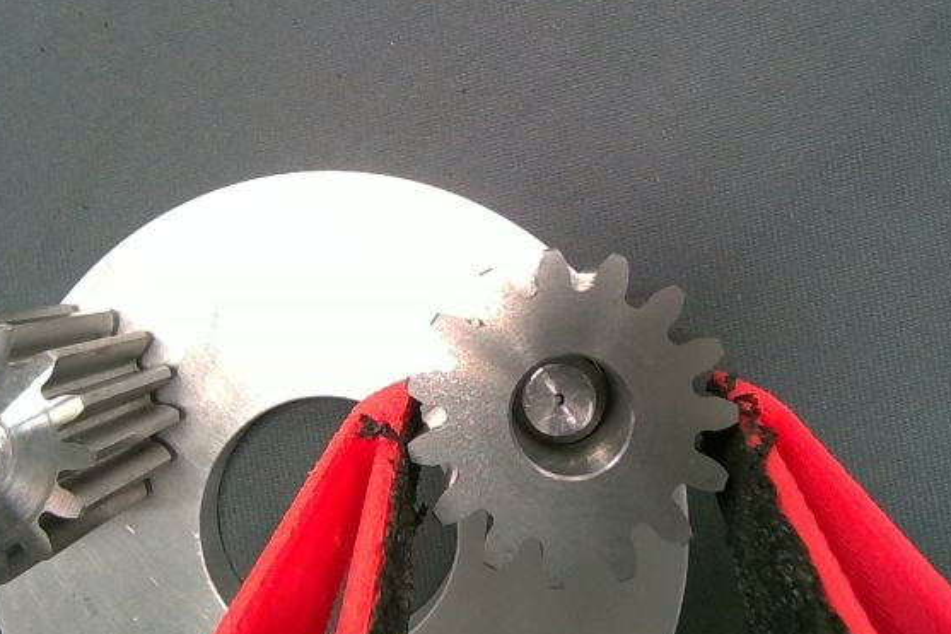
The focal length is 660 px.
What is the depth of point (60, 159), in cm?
14.1
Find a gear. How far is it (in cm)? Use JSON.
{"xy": [567, 416], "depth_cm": 8.7}
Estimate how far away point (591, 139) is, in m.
0.138
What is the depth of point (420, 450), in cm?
7.8
